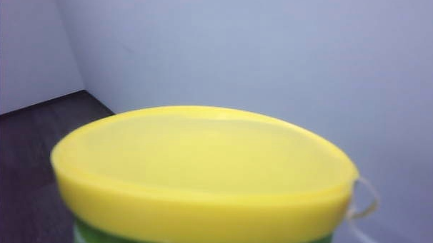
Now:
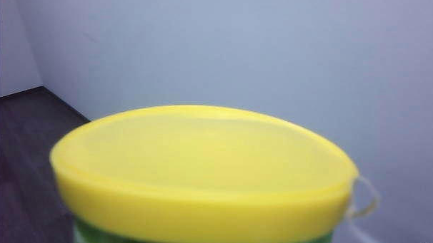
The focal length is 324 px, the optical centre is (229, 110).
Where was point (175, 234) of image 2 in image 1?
moved
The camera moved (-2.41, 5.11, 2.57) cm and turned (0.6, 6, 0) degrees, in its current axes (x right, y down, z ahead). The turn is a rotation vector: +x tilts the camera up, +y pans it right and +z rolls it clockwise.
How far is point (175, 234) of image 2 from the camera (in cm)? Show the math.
In image 1: it moved, so can't triangulate
Estimated depth: about 5.8 cm
